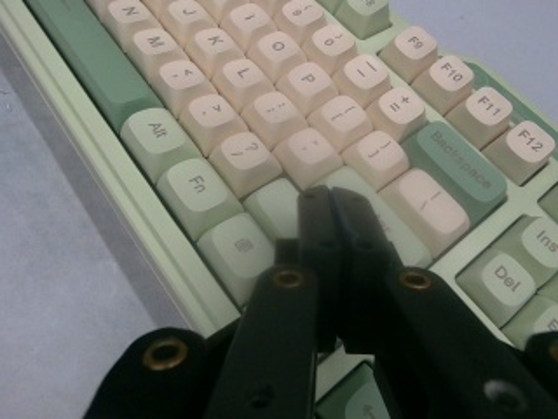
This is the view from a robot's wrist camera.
**Question:** I'm trying to tell which is farther from the camera, the spot at pixel (183, 316) or the spot at pixel (337, 290).
**Answer:** The spot at pixel (183, 316).

**Question:** Which object, the spot at pixel (197, 48) or the spot at pixel (313, 271), has more distance to the camera?
**Answer:** The spot at pixel (197, 48).

**Question:** Find the distance between the spot at pixel (281, 119) and the camera.
**Answer:** Roughly 0.127 m.

**Question:** How far would I have to move to get from the spot at pixel (553, 325) to the spot at pixel (119, 25) in a straight line?
**Answer:** Roughly 0.173 m.

**Question:** I want to know how far the spot at pixel (553, 325) is from the camera.
**Answer:** Roughly 0.103 m.

**Question:** What's the z-distance of the spot at pixel (119, 25) from the camera?
**Answer:** Roughly 0.141 m.

